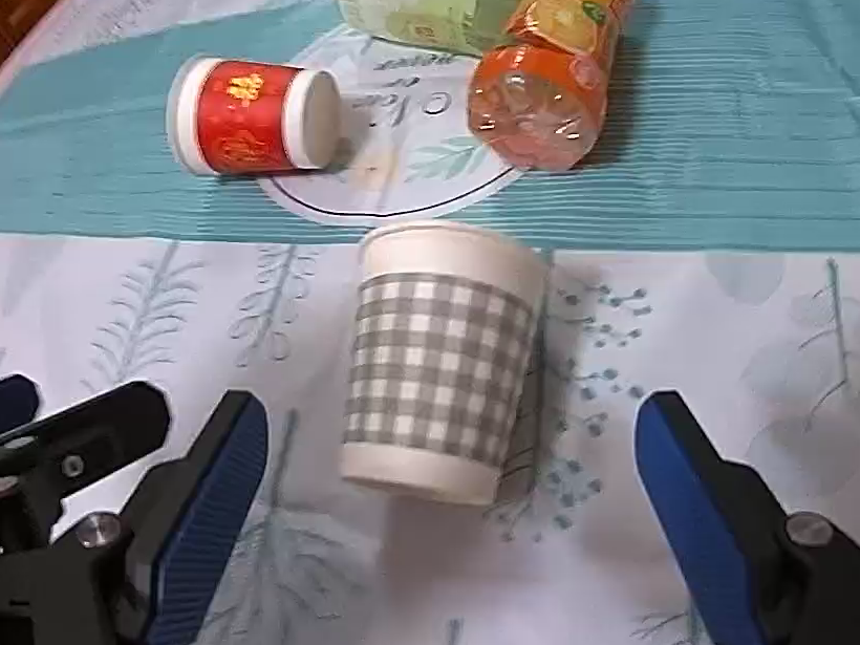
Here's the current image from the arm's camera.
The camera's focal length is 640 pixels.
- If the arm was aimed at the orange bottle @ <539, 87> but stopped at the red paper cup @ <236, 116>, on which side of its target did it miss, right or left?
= left
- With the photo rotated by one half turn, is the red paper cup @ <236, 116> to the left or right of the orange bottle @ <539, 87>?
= right
